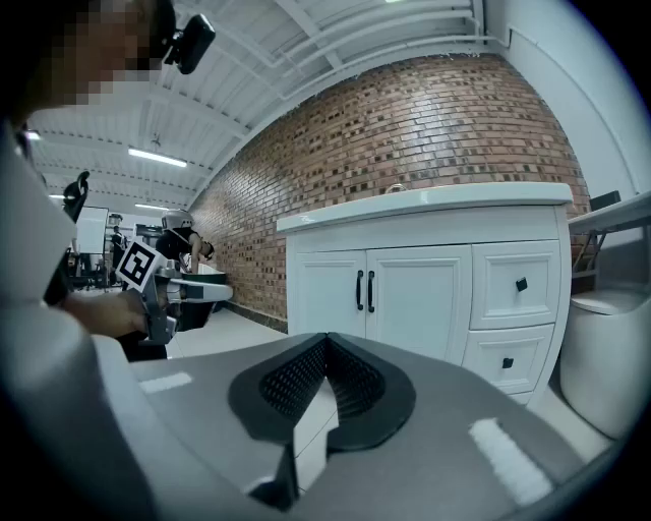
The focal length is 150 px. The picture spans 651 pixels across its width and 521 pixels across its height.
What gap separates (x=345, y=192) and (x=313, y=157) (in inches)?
19.11

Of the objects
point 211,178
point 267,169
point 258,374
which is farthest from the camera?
point 211,178

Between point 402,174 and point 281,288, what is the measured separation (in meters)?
1.29

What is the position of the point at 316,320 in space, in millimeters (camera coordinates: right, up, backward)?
(-38, -229, -553)

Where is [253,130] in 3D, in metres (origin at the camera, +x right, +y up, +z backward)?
(-1.076, 1.884, -1.743)

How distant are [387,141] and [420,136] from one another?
0.22 m

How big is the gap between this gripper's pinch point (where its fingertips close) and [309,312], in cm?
49.3

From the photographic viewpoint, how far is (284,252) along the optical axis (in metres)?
1.32

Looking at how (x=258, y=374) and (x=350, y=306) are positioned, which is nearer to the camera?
(x=258, y=374)

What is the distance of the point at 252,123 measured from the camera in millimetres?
1753

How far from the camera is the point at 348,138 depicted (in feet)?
3.22

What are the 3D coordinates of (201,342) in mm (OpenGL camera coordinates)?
(-1132, -756, -1061)

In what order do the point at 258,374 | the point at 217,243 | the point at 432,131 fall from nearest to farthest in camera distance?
the point at 258,374, the point at 432,131, the point at 217,243

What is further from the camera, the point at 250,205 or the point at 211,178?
the point at 211,178

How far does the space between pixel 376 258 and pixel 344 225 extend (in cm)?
15.3

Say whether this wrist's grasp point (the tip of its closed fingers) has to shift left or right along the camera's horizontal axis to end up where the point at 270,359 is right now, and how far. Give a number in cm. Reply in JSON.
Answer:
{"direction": "left", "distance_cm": 2.3}

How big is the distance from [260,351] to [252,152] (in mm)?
2402

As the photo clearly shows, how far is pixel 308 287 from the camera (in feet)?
1.88

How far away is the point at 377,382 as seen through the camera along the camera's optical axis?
0.194 feet

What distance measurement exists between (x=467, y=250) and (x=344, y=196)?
84.3 centimetres

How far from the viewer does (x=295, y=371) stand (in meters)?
0.07

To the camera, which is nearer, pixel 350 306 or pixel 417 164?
pixel 350 306

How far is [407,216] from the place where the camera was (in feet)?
1.28

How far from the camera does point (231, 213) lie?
1.92 metres

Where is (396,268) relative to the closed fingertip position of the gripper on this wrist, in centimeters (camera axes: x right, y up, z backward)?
(19.9, 2.7, -30.0)

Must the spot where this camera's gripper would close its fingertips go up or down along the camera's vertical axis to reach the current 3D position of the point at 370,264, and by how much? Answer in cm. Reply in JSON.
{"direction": "up", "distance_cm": 3.8}

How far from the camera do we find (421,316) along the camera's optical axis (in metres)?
0.36
